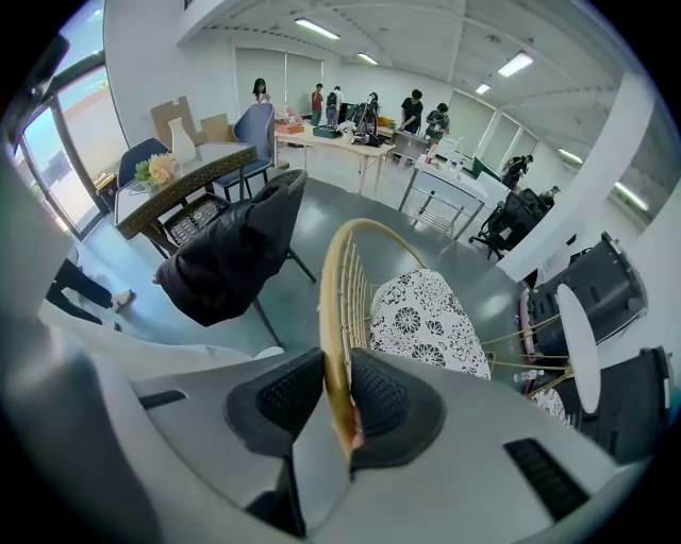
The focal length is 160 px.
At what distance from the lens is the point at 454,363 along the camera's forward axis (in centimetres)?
33.4

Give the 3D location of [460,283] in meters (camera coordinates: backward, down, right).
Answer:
(-1.073, 0.096, 0.928)

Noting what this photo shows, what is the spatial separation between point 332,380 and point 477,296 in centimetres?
141.8

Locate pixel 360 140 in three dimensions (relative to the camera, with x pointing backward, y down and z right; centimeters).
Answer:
(-137.0, -133.0, 20.4)

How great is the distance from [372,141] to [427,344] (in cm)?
183.7

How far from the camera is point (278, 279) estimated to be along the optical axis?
3.238 feet

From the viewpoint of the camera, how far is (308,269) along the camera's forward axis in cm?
104.4

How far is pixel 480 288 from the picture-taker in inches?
41.85

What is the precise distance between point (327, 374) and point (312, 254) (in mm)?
1050

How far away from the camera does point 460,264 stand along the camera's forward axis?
1.184m

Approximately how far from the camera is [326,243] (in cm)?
117.7

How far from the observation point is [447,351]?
354 mm

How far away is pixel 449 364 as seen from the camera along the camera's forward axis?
1.089 feet

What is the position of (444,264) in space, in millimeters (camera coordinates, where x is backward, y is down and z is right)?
(-1165, -55, 840)

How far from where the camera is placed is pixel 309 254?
1.112m

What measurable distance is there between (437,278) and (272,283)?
0.896m
